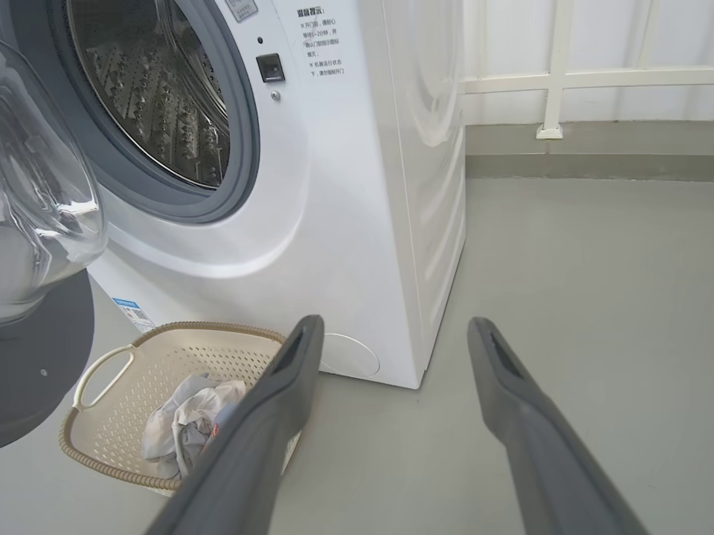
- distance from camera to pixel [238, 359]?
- 567 mm
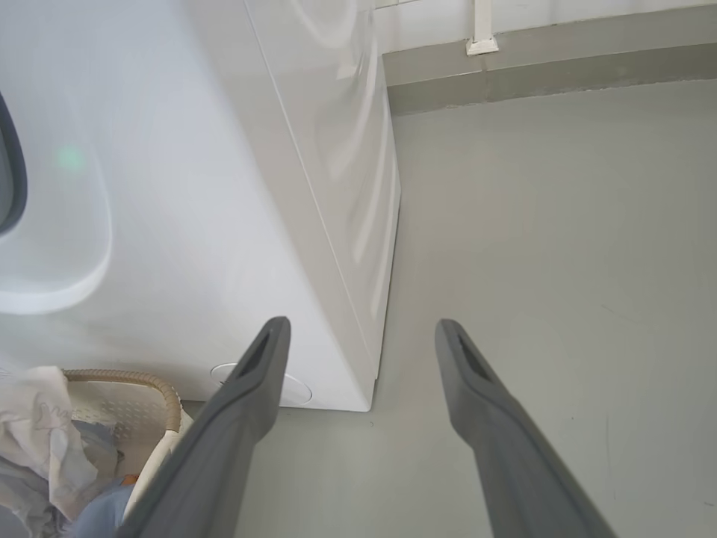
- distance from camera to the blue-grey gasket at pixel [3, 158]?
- 209 mm
